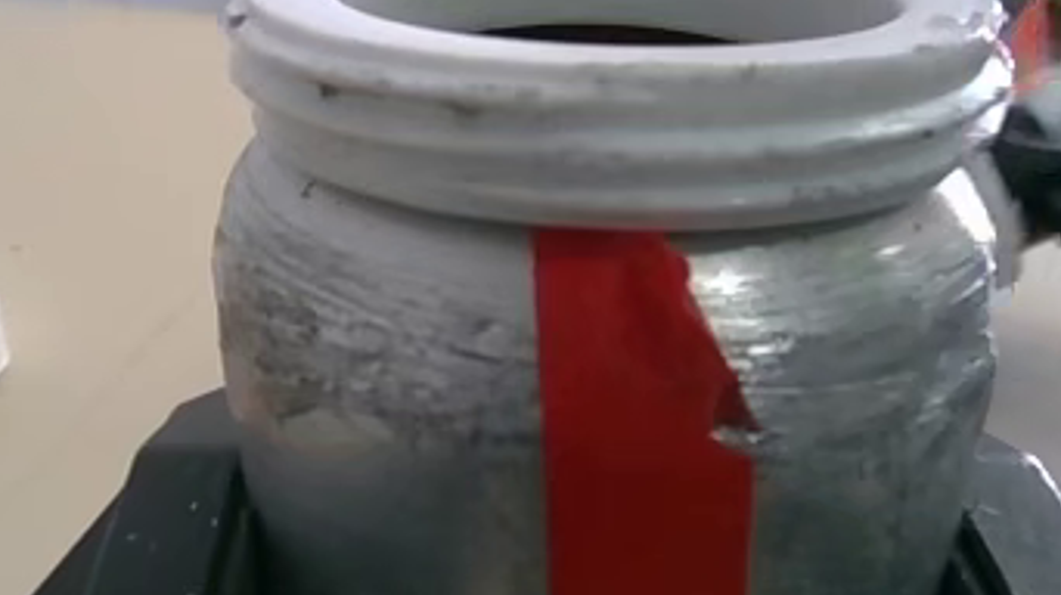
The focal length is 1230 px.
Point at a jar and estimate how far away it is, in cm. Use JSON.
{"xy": [625, 515], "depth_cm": 5.9}
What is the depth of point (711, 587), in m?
0.061
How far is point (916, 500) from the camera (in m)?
0.063
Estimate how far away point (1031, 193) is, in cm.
38.8
